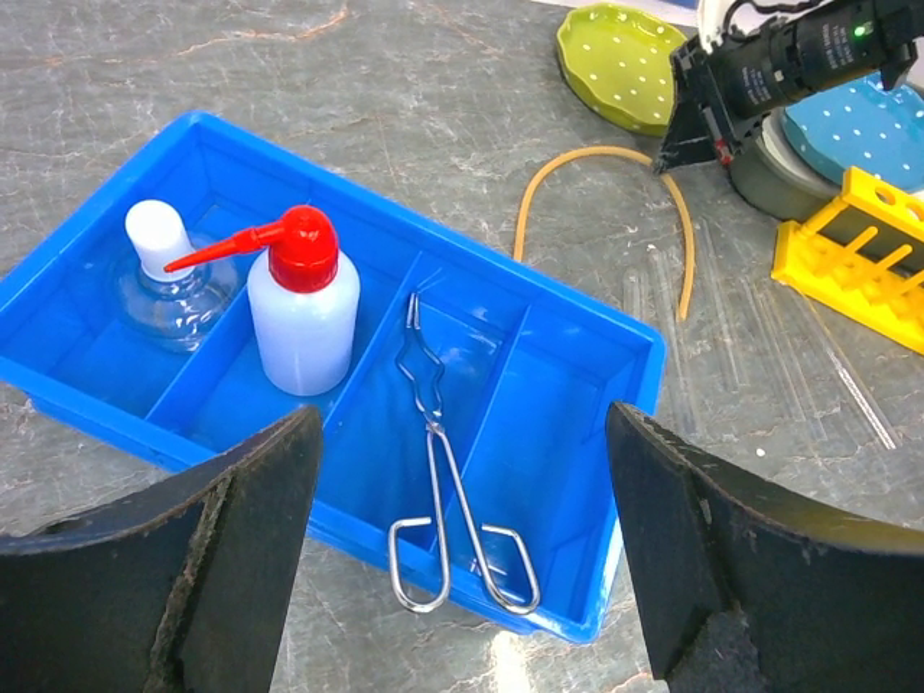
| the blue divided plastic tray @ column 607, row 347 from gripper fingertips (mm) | 261 |
